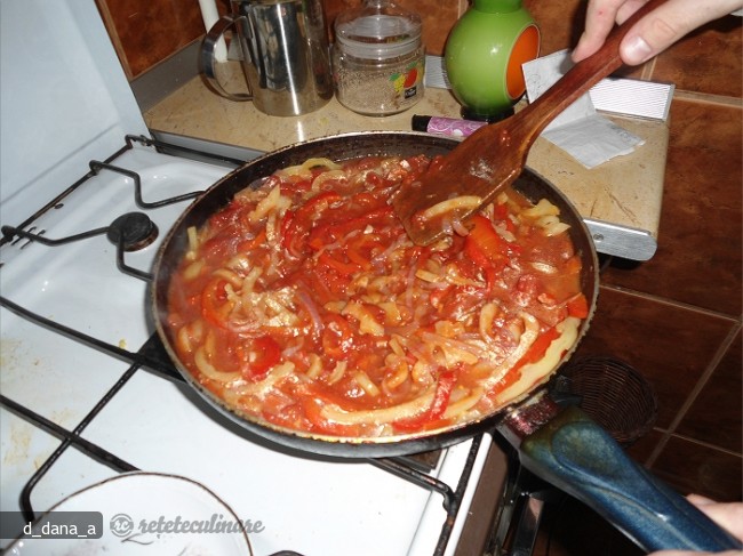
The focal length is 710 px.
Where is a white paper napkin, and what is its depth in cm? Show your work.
Pixel: (577, 118)
Opposite edges: (528, 62), (612, 158)
Size in pixels = sqrt((612 - 528)^2 + (158 - 62)^2) = 128 px
Physical size ≈ 9.4 cm
Distance from the camera = focal length * physical size / size in pixels = 710 * 9.4 / 128 = 52.1 cm
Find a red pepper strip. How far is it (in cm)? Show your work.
Pixel: (346, 226)
Opposite edges: (310, 241), (393, 208)
Size in pixels = sqrt((393 - 310)^2 + (241 - 208)^2) = 89 px
Physical size ≈ 5.6 cm
Distance from the camera = focal length * physical size / size in pixels = 710 * 5.6 / 89 = 44.7 cm
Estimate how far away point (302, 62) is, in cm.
54.4
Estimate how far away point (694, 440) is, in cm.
68.9
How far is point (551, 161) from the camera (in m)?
0.50
